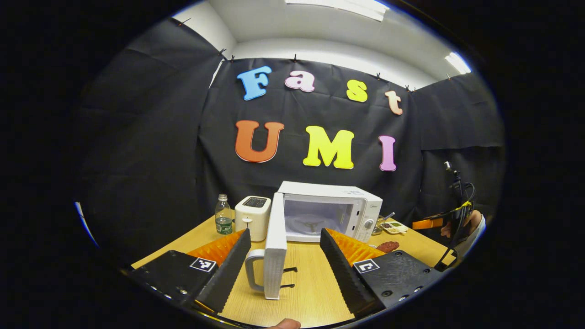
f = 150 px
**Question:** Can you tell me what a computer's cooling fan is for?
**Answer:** It moves air over hot parts so that they don't overheat.

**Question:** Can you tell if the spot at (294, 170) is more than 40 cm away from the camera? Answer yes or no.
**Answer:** Yes.

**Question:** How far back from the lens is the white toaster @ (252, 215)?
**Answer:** 45.9 cm.

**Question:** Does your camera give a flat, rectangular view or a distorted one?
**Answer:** It gives a rounded fisheye view with black around the edges.

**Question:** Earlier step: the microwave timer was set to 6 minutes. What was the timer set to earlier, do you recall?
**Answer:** 6 minutes

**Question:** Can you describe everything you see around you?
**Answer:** I see a wooden table with a white microwave whose door is open, a small white appliance and a clear plastic bottle beside it. My two gripper jaws reach in from the bottom of the view. Behind the table, black cloth hangs with colourful letters on it.

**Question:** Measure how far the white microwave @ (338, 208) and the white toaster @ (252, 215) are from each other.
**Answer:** 37.9 cm.

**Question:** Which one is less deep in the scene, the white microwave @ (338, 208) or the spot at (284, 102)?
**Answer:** The white microwave @ (338, 208).

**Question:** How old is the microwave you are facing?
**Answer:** I can't tell from the photo.

